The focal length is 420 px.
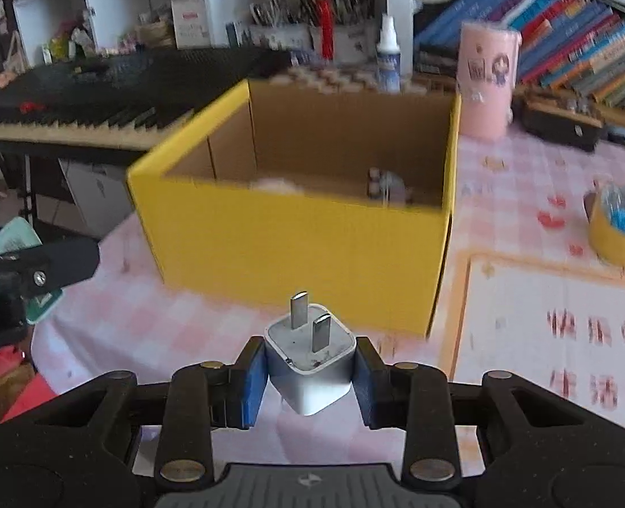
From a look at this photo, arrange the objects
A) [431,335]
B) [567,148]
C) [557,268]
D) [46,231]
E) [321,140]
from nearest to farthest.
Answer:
[431,335], [557,268], [321,140], [567,148], [46,231]

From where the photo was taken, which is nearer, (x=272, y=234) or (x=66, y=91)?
(x=272, y=234)

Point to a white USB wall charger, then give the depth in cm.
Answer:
(310, 364), 12.3 cm

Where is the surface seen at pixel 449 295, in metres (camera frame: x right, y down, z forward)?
(0.115, 0.035, 0.345)

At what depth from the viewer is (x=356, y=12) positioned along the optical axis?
2.579 ft

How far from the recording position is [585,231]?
39.7cm

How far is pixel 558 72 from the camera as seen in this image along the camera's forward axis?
61.2 centimetres

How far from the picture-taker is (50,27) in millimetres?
1069

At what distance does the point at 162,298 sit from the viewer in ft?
1.18

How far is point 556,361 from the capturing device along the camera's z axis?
28.4cm

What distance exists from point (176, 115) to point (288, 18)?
1.208ft

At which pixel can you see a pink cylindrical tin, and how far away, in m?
(488, 81), 0.502 m

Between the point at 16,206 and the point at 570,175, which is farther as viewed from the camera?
the point at 16,206

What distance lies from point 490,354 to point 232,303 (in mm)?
213

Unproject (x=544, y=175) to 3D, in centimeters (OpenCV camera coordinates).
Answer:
(30.1, -10.0, 48.6)

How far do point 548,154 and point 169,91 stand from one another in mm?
632

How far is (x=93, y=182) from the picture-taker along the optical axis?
1268 mm

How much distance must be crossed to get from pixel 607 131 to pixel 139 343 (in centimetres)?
75.3

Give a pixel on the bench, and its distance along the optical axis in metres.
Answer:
[579, 358], 0.282 metres

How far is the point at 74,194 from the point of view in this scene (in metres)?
1.38
